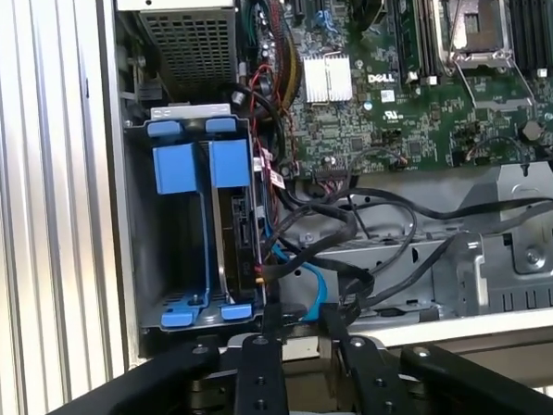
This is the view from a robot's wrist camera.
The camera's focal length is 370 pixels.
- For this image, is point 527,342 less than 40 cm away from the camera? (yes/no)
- yes
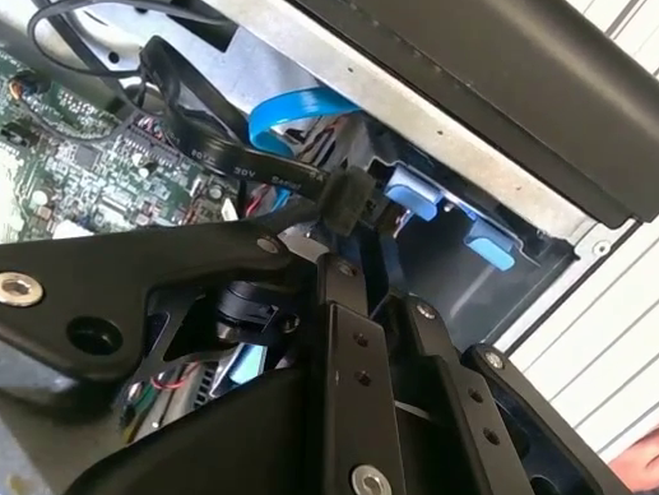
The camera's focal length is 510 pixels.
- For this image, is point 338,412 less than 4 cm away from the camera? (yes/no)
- no
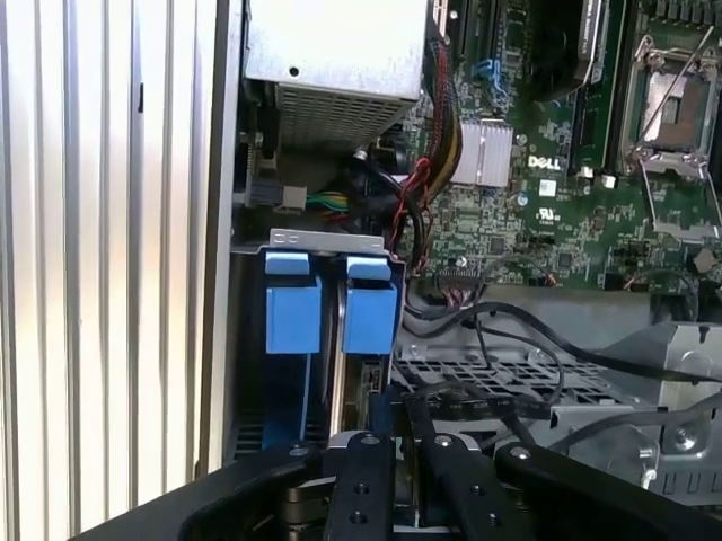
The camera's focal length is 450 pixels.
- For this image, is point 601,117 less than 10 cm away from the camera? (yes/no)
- no
